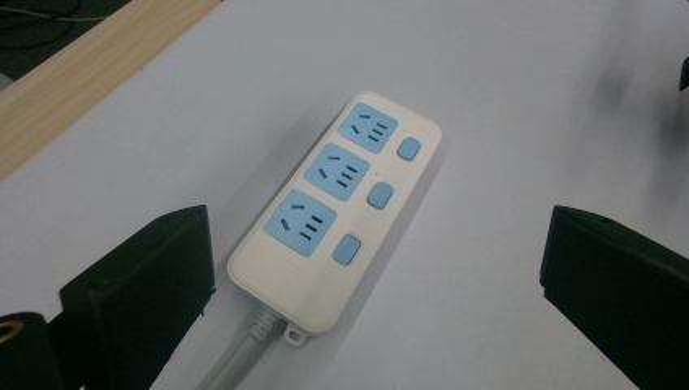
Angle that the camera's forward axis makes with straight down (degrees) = 26
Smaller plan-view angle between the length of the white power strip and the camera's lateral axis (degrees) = 59
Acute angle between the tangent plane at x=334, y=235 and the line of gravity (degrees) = 89
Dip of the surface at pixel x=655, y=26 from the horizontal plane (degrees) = 0
